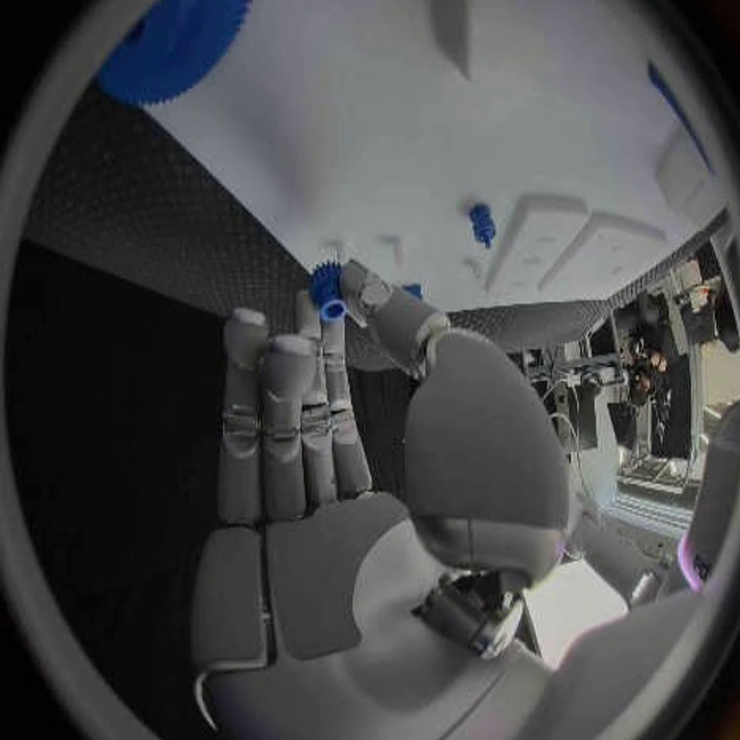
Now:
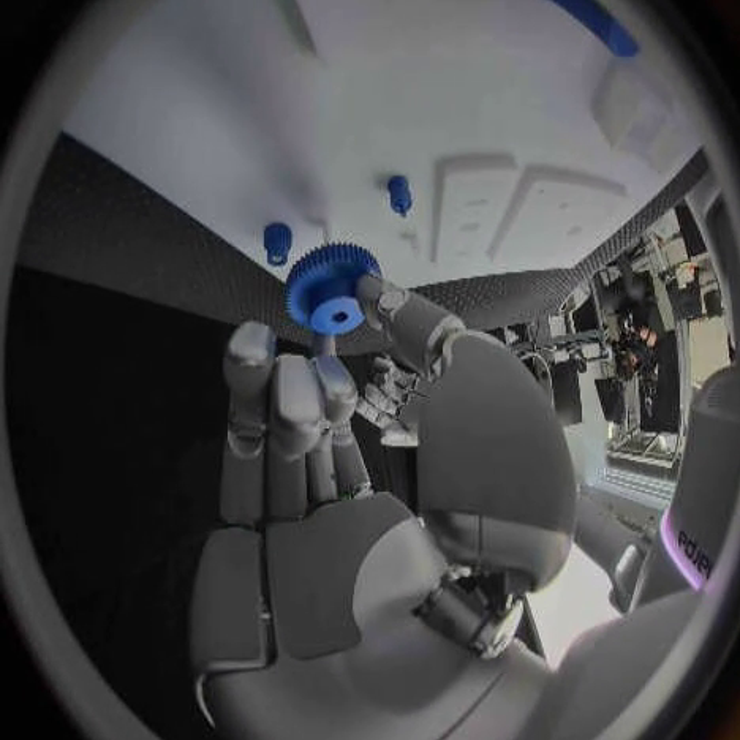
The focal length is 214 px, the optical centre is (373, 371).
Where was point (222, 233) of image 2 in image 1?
[281, 235]
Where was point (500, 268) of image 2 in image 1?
[545, 298]
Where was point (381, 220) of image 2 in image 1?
[453, 245]
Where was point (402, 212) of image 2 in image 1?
[486, 243]
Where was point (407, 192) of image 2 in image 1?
[492, 223]
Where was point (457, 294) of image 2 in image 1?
[495, 318]
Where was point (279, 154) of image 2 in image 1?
[373, 157]
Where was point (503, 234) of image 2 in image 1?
[557, 269]
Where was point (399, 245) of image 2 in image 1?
[460, 271]
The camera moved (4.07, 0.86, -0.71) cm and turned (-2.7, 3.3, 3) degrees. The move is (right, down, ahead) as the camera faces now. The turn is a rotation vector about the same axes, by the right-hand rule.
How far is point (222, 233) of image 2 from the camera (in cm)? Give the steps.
Same point in image 1: (281, 235)
Lens distortion: too large to triangulate
Estimated depth ~ 12.1 cm
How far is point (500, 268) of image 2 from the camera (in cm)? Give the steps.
Same point in image 1: (545, 298)
Lens distortion: too large to triangulate
Estimated depth ~ 22.9 cm
